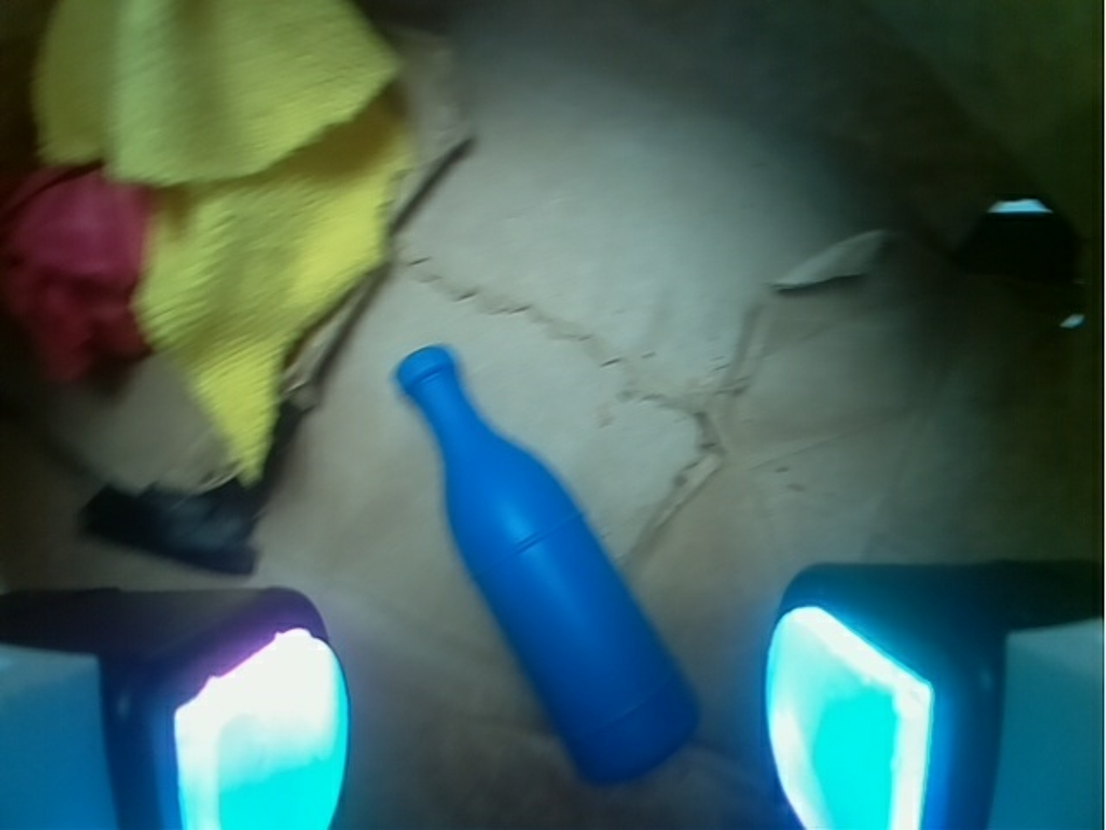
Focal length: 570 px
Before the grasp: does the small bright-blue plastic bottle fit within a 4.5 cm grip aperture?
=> yes
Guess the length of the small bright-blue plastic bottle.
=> ~11.4 cm
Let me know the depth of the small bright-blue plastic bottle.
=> ~12.9 cm
